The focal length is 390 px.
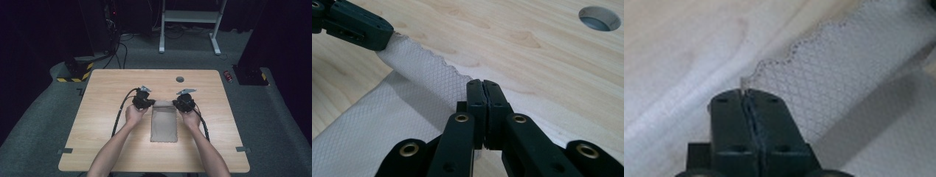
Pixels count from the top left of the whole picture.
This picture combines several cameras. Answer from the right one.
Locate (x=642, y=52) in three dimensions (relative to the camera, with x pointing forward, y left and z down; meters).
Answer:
(0.163, 0.060, -0.016)

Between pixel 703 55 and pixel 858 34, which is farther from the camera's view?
pixel 703 55

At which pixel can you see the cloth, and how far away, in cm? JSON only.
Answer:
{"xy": [853, 57], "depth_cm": 13.5}

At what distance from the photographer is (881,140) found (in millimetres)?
178

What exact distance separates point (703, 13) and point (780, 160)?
12.3cm

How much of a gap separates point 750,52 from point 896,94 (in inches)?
2.77

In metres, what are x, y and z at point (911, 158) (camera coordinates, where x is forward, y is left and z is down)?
(0.176, -0.055, 0.030)

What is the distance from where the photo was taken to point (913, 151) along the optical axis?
17.8cm

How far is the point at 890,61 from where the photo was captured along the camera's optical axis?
144 mm

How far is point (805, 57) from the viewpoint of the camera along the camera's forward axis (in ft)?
0.416

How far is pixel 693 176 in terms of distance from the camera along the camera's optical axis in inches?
2.82

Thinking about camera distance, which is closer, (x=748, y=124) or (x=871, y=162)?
(x=748, y=124)

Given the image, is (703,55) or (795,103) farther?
(703,55)

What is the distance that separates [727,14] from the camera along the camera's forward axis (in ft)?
0.615

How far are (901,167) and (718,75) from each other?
0.284 ft

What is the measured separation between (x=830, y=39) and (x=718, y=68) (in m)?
0.056

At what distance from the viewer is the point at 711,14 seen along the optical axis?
18.5 cm

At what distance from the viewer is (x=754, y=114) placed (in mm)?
93
